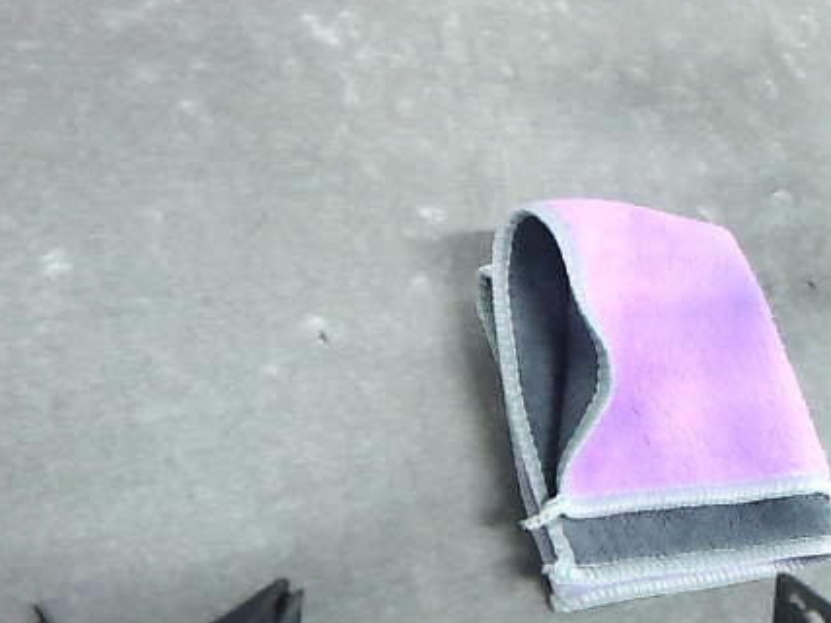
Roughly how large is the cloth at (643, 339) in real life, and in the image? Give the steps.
Actual size ≈ 13.8 cm
Endpoints: (614, 202), (696, 589)
Size in pixels = √((696 − 614)² + (589 − 202)²) = 396 px
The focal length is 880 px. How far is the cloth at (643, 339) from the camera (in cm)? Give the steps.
Distance from the camera = focal length × actual size / size in pixels = 880 × 13.8 / 396 = 30.7 cm
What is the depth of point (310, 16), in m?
0.355
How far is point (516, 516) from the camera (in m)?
0.286
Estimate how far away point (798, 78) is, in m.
0.460
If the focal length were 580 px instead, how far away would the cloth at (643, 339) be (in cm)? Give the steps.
Distance from the camera = focal length × actual size / size in pixels = 580 × 13.8 / 396 = 20.2 cm
